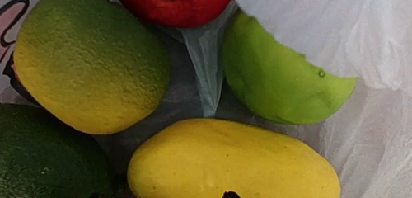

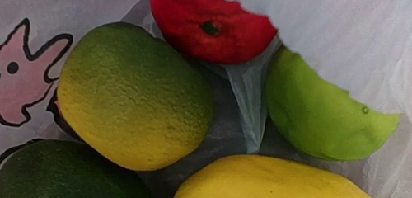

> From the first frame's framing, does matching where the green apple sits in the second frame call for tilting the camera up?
yes
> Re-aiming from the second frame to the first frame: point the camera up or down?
down
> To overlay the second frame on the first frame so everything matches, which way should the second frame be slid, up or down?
up
